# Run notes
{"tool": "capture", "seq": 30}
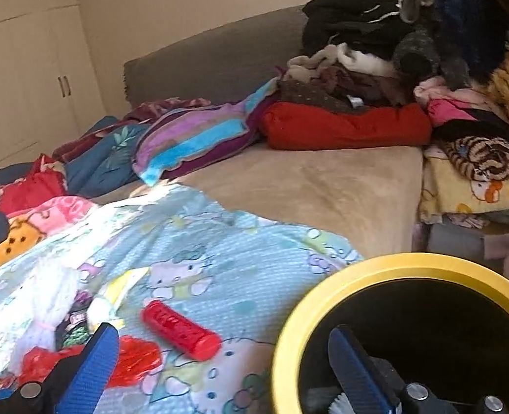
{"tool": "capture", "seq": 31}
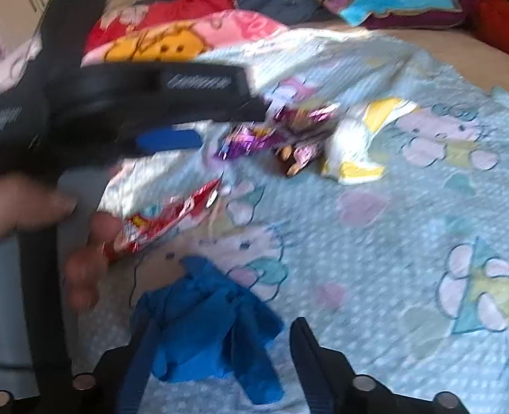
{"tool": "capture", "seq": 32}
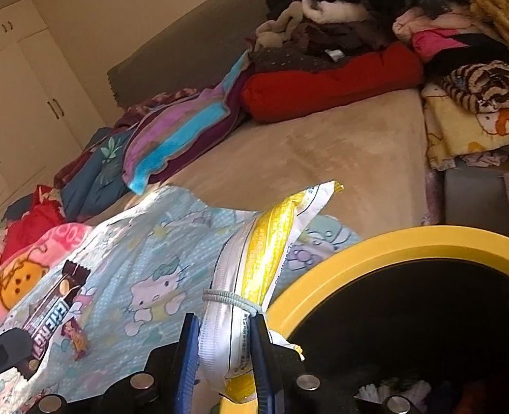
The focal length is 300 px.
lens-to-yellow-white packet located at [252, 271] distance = 12.1 cm
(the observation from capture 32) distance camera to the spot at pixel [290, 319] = 22.2 cm
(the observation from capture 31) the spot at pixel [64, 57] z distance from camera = 8.8 cm
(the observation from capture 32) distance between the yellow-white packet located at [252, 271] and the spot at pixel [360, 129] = 51.3 cm
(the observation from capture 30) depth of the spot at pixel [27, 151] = 219.5 cm
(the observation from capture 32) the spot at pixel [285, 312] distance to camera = 22.4 cm
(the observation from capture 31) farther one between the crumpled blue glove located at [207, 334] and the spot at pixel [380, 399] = the crumpled blue glove located at [207, 334]
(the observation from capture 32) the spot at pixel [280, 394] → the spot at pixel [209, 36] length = 175.5 cm
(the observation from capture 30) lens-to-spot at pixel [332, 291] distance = 27.8 cm
